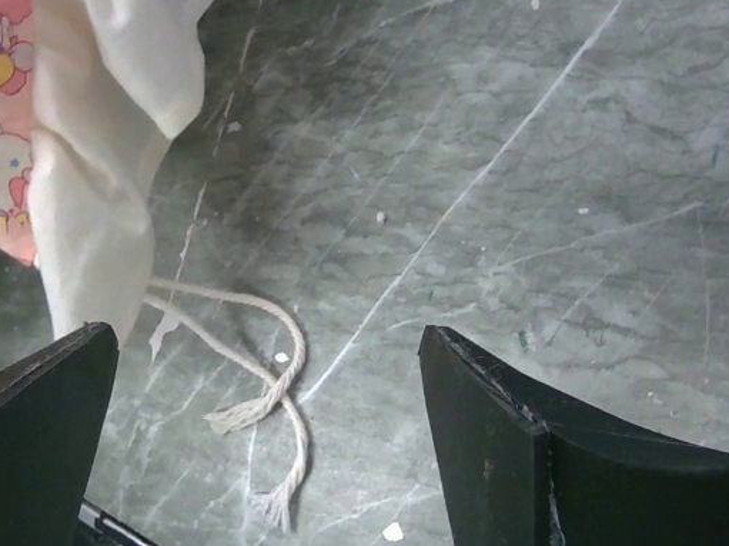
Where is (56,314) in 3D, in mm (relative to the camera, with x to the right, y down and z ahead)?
(-135, 18, 257)

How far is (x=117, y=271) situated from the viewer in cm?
27.1

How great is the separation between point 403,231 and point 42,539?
250mm

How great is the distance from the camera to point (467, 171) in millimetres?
321

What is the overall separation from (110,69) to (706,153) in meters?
0.256

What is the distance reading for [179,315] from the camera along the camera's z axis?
37.4 cm

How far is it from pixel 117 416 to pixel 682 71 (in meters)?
0.360

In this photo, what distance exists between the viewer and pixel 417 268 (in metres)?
0.324

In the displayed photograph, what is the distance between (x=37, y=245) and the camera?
0.249 metres

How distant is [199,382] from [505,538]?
0.293 m

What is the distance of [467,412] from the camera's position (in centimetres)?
11.2

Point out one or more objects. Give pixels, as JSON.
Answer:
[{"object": "cord", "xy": [280, 384]}]

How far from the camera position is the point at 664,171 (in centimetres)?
29.2

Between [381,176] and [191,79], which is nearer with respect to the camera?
[191,79]

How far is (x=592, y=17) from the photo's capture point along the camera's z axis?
12.12 inches

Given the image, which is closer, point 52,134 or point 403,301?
point 52,134

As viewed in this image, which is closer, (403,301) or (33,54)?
(33,54)

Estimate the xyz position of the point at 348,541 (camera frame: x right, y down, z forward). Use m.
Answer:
(-0.009, 0.138, 0.323)
